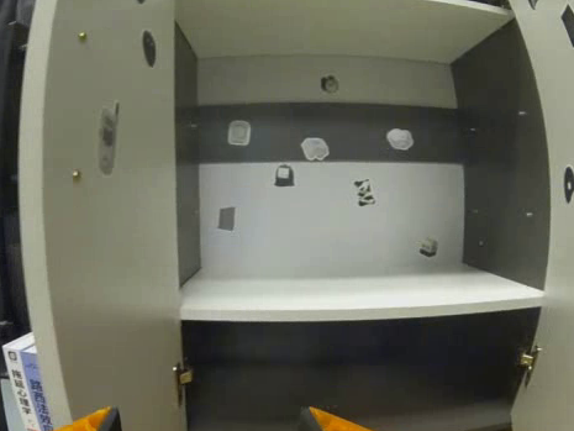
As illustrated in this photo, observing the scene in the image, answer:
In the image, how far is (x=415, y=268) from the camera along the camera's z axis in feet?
2.287

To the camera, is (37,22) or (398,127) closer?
(37,22)

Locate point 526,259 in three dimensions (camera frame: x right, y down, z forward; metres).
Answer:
(0.348, 0.062, 0.488)

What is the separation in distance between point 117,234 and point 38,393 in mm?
379

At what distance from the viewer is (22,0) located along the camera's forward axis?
25.95 inches

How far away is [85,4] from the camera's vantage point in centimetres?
19.1

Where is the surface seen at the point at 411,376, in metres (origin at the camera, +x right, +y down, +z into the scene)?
(0.218, 0.291, 0.582)

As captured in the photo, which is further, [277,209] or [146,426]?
[277,209]

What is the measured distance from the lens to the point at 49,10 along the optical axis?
15.7 centimetres

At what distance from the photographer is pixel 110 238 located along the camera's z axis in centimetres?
23.6

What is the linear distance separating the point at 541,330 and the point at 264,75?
24.86 inches

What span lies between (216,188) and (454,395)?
55.1cm

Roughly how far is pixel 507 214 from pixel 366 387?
371 mm

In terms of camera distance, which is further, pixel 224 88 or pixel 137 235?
pixel 224 88

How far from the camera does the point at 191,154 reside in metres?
0.604

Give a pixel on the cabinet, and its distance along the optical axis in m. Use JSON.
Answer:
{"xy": [333, 163], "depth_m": 0.687}

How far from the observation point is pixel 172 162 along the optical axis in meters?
0.396

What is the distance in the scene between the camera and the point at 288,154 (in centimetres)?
68.2
